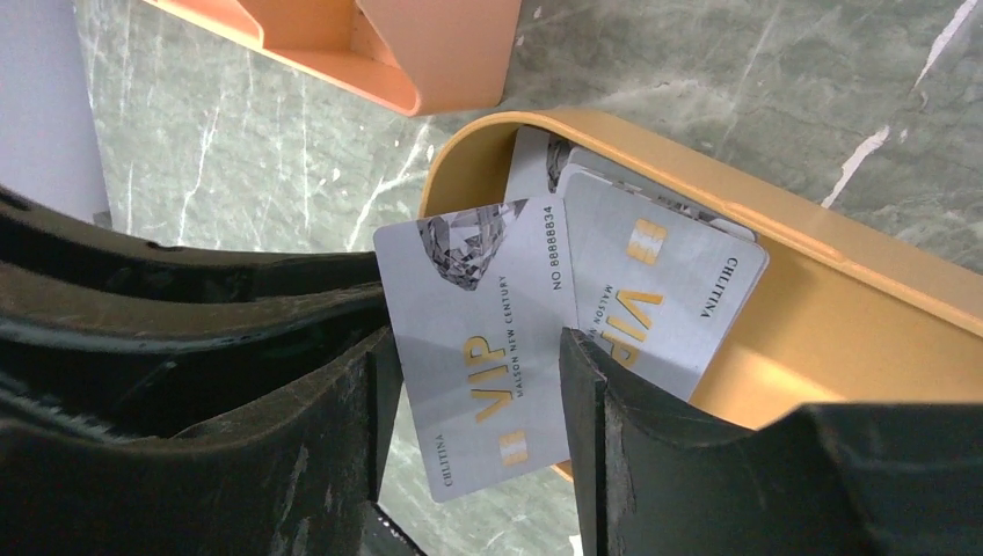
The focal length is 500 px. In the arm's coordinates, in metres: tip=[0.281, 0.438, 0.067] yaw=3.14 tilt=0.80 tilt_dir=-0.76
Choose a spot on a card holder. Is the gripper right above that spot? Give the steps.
Card holder: at (858, 329)
Going straight down, the gripper lands at: (481, 338)
Offset right in the picture ≈ 0.089 m
Offset up in the picture ≈ 0.008 m
Picture right, in the arm's axes = (cos(yaw), sin(yaw)) = (cos(3.14), sin(3.14)) = (-1.000, 0.002)
Picture up, in the arm's axes = (-sin(yaw), cos(yaw)) = (-0.002, -1.000)
Move = offset right * picture right + offset up * picture up = 0.089 * (-1.000, 0.002) + 0.008 * (-0.002, -1.000) = (-0.089, -0.008) m
New position = tip + move = (0.281, 0.438) + (-0.089, -0.008) = (0.192, 0.430) m
Length of the move = sqrt((-0.089)^2 + (-0.008)^2) = 0.089 m
Lined up (within 0.02 m)? 0.089 >= 0.02, so no
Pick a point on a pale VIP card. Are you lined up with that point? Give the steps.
Pale VIP card: at (472, 263)
Going straight down, the gripper lands at: (481, 338)
Offset right in the picture ≈ 0.000 m
Offset up in the picture ≈ 0.025 m
Picture right, in the arm's axes = (cos(yaw), sin(yaw)) = (cos(3.14), sin(3.14)) = (-1.000, 0.002)
Picture up, in the arm's axes = (-sin(yaw), cos(yaw)) = (-0.002, -1.000)
Move = offset right * picture right + offset up * picture up = 0.000 * (-1.000, 0.002) + 0.025 * (-0.002, -1.000) = (0.000, -0.025) m
New position = tip + move = (0.281, 0.438) + (0.000, -0.025) = (0.281, 0.413) m
Length of the move = sqrt(0.000^2 + (-0.025)^2) = 0.025 m
Lined up (within 0.02 m)? 0.025 >= 0.02, so no
